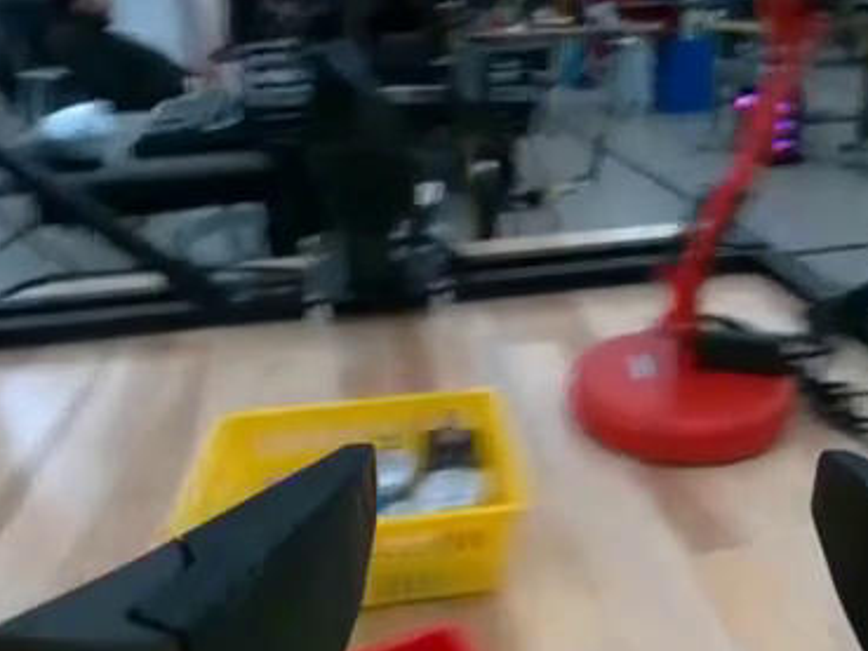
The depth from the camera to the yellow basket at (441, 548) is 13.6in.
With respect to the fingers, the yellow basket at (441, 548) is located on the left.
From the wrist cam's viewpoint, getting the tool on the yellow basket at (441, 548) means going down.
